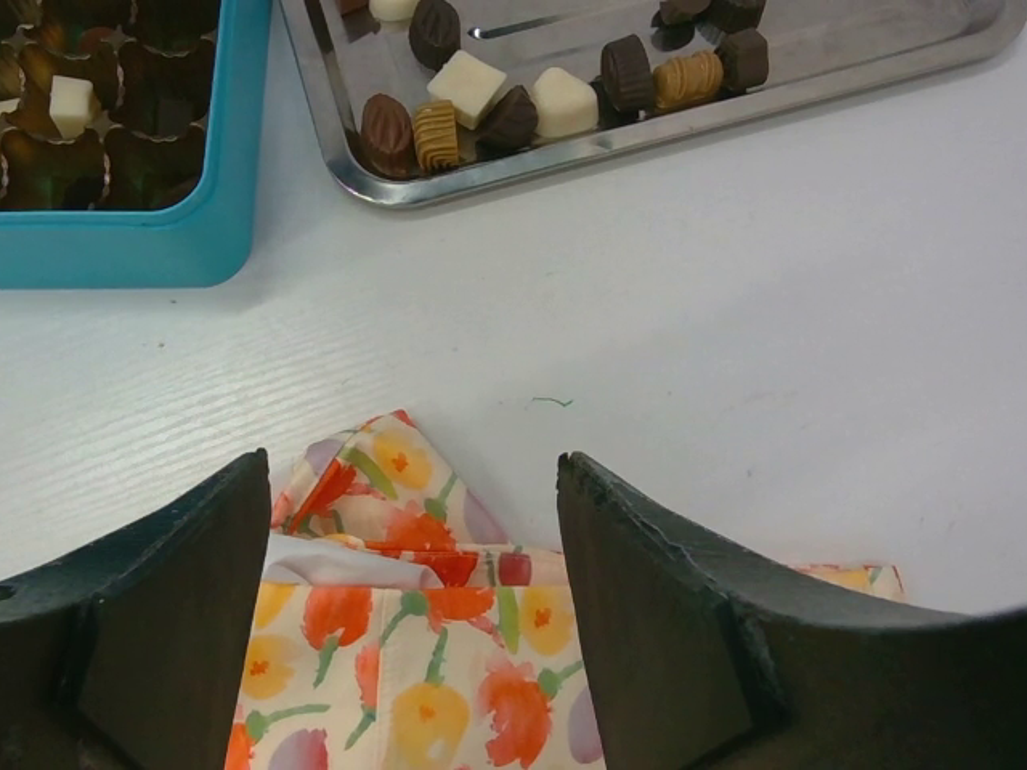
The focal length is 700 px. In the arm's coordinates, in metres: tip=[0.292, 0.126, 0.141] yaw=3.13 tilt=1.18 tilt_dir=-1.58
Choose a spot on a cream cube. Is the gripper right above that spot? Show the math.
Cream cube: at (466, 84)
Where the gripper would land: (413, 524)
Offset right in the picture ~ 0.024 m
Offset up in the picture ~ 0.198 m
Picture right, in the arm's axes = (cos(yaw), sin(yaw)) = (cos(3.13), sin(3.13)) = (-1.000, 0.012)
Picture up, in the arm's axes = (-sin(yaw), cos(yaw)) = (-0.012, -1.000)
Move = offset right * picture right + offset up * picture up = 0.024 * (-1.000, 0.012) + 0.198 * (-0.012, -1.000) = (-0.026, -0.198) m
Goal = tip + move = (0.292, 0.126) + (-0.026, -0.198) = (0.266, -0.072) m
Length of the move = sqrt((-0.026)**2 + (-0.198)**2) = 0.200 m
Lined up (within 0.02 m)? 0.200 >= 0.02, so no
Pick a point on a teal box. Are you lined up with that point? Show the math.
Teal box: at (183, 244)
Where the gripper would land: (413, 524)
Offset right in the picture ~ -0.091 m
Offset up in the picture ~ 0.107 m
Picture right, in the arm's axes = (cos(yaw), sin(yaw)) = (cos(3.13), sin(3.13)) = (-1.000, 0.012)
Picture up, in the arm's axes = (-sin(yaw), cos(yaw)) = (-0.012, -1.000)
Move = offset right * picture right + offset up * picture up = -0.091 * (-1.000, 0.012) + 0.107 * (-0.012, -1.000) = (0.090, -0.108) m
Goal = tip + move = (0.292, 0.126) + (0.090, -0.108) = (0.382, 0.018) m
Length of the move = sqrt(0.090**2 + (-0.108)**2) = 0.141 m
Lined up (within 0.02 m)? 0.141 >= 0.02, so no
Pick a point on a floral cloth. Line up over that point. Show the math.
Floral cloth: at (400, 680)
Where the gripper would land: (413, 524)
Offset right in the picture ~ -0.005 m
Offset up in the picture ~ -0.054 m
Picture right, in the arm's axes = (cos(yaw), sin(yaw)) = (cos(3.13), sin(3.13)) = (-1.000, 0.012)
Picture up, in the arm's axes = (-sin(yaw), cos(yaw)) = (-0.012, -1.000)
Move = offset right * picture right + offset up * picture up = -0.005 * (-1.000, 0.012) + (-0.054) * (-0.012, -1.000) = (0.006, 0.054) m
Goal = tip + move = (0.292, 0.126) + (0.006, 0.054) = (0.298, 0.180) m
Length of the move = sqrt(0.006**2 + 0.054**2) = 0.054 m
Lined up before moving (within 0.02 m)? 0.054 >= 0.02, so no
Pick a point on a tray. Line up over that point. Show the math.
Tray: at (854, 47)
Where the gripper would land: (413, 524)
Offset right in the picture ~ 0.216 m
Offset up in the picture ~ 0.233 m
Picture right, in the arm's axes = (cos(yaw), sin(yaw)) = (cos(3.13), sin(3.13)) = (-1.000, 0.012)
Picture up, in the arm's axes = (-sin(yaw), cos(yaw)) = (-0.012, -1.000)
Move = offset right * picture right + offset up * picture up = 0.216 * (-1.000, 0.012) + 0.233 * (-0.012, -1.000) = (-0.219, -0.230) m
Goal = tip + move = (0.292, 0.126) + (-0.219, -0.230) = (0.073, -0.104) m
Length of the move = sqrt((-0.219)**2 + (-0.230)**2) = 0.318 m
Lined up before moving (within 0.02 m)? 0.318 >= 0.02, so no
